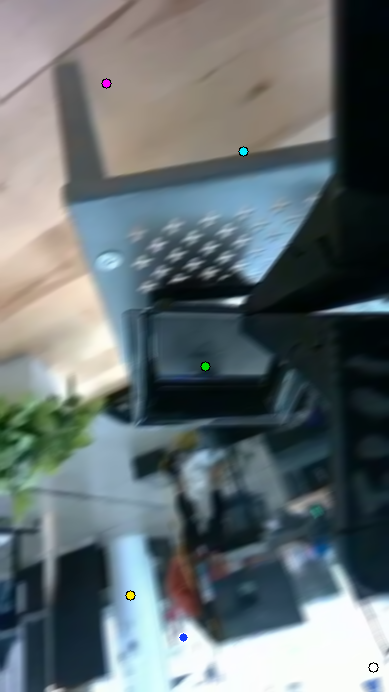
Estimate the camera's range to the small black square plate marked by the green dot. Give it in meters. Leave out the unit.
0.15

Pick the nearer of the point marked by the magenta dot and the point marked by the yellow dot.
point marked by the magenta dot

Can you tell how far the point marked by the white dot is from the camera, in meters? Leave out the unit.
3.18

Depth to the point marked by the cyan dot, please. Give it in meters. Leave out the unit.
0.30

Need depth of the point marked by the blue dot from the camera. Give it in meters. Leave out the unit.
3.94

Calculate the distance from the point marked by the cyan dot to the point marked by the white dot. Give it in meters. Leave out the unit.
4.53

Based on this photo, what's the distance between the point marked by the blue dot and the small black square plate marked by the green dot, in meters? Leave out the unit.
5.05

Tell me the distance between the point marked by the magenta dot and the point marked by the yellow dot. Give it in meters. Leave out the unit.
5.08

